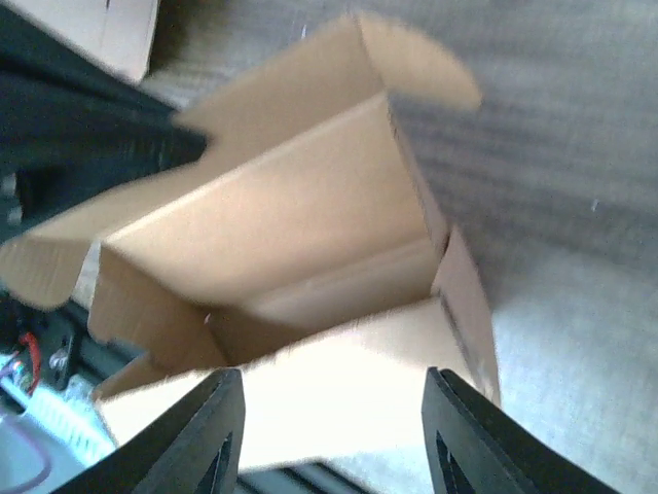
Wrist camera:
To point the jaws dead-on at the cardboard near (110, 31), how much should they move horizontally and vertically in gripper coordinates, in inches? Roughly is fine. left 8 inches, then up 4 inches
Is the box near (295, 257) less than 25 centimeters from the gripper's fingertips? yes
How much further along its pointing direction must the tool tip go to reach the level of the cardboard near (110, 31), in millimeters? 330 millimeters
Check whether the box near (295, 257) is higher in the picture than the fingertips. yes
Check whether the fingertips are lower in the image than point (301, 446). no
